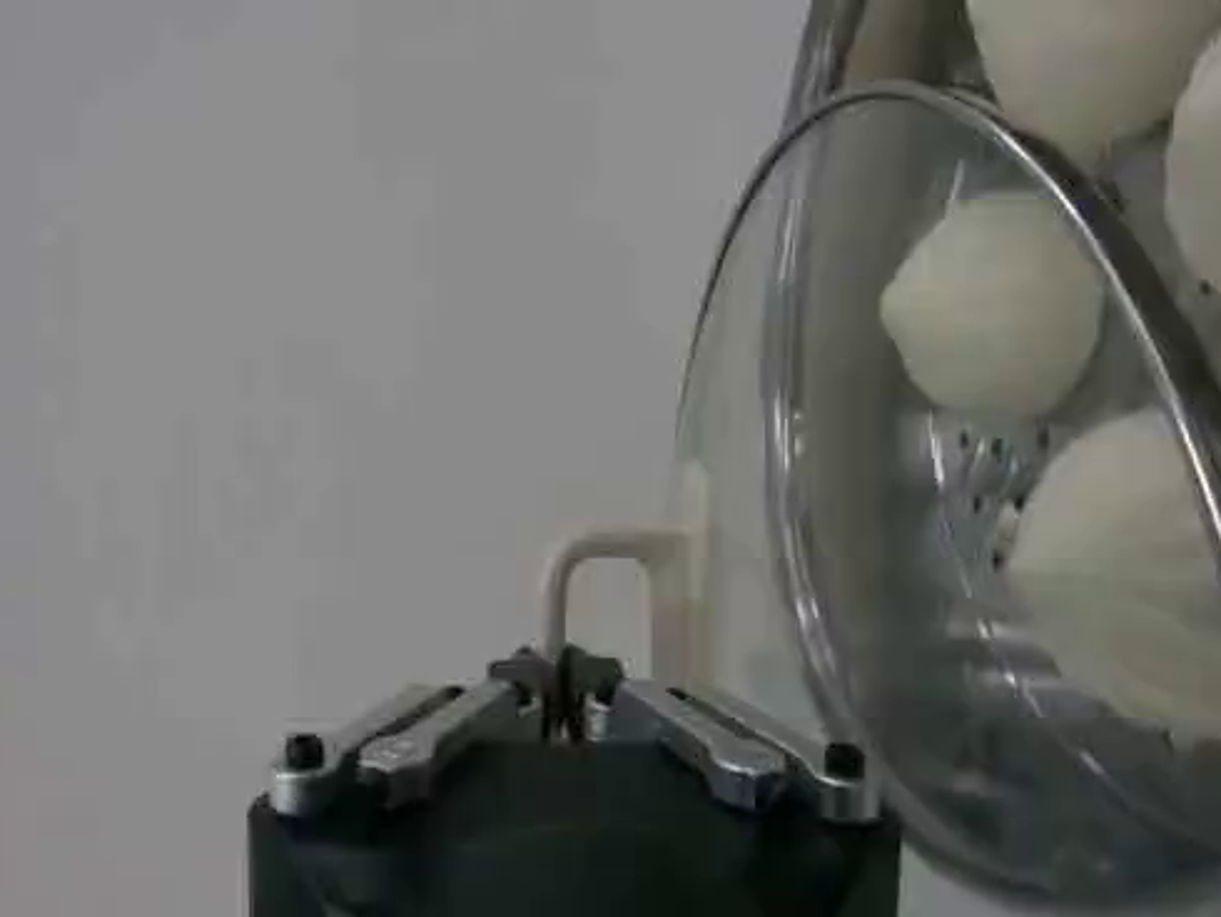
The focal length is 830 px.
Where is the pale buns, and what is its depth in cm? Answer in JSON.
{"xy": [995, 305], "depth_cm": 24.9}
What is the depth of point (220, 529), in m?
0.499
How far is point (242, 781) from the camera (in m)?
0.484
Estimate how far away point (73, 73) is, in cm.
52.6
